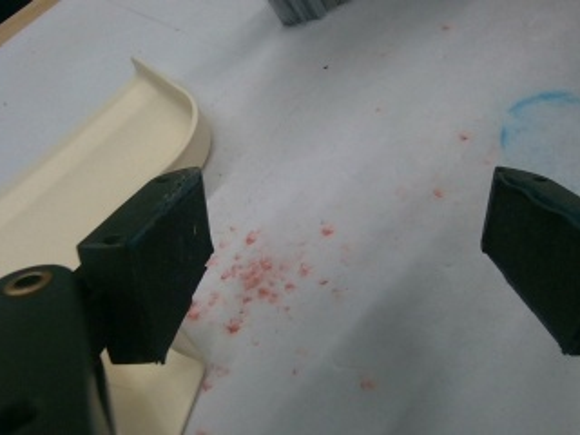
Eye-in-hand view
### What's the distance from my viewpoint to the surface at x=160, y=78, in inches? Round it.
8 in

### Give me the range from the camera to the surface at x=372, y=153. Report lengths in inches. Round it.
7 in

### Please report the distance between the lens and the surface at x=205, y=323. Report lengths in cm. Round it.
15 cm

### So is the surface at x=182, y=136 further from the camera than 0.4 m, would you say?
no

